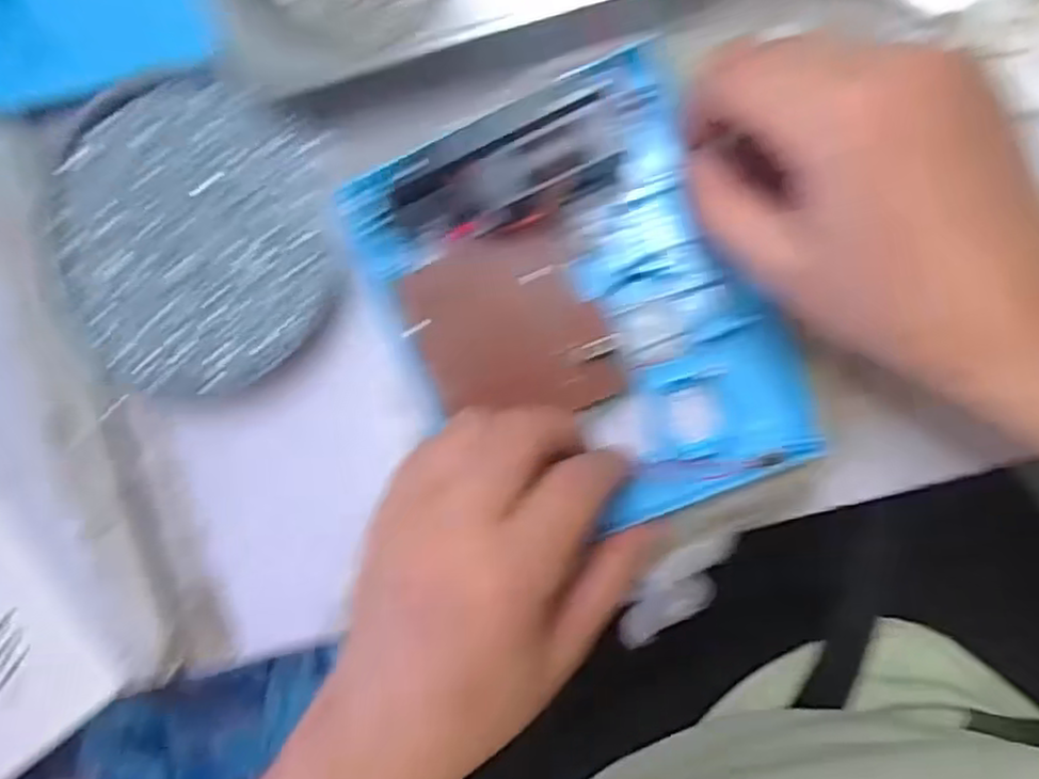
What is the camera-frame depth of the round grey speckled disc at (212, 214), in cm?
33.0
